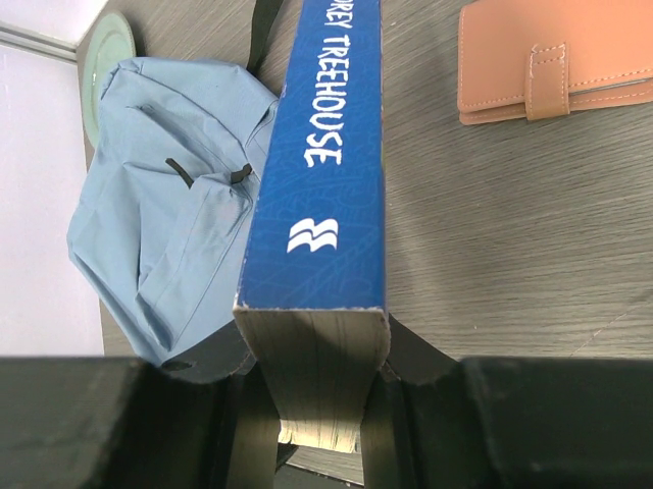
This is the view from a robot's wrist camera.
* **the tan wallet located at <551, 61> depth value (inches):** 8
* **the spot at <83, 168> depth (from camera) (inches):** 31
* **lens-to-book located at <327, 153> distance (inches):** 3
